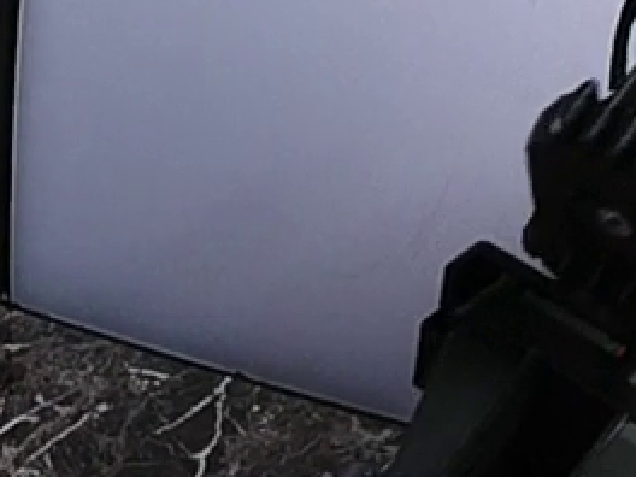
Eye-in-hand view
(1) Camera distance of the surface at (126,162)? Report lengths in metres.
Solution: 0.821
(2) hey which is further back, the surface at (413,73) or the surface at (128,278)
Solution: surface at (128,278)
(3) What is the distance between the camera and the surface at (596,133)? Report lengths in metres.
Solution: 0.128
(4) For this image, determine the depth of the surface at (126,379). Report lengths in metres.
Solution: 0.736
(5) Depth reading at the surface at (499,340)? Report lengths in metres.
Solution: 0.189
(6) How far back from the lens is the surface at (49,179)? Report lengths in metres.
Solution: 0.856
